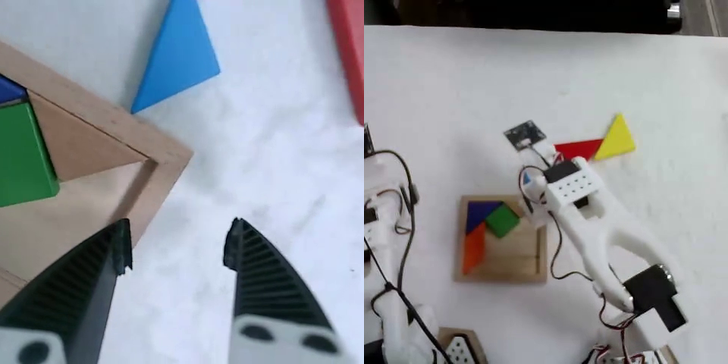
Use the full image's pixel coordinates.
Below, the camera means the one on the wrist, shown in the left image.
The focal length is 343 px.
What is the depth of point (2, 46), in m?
0.12
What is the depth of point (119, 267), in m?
0.12
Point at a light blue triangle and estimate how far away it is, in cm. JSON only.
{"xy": [177, 53], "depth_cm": 12.0}
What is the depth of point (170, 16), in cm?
11.5
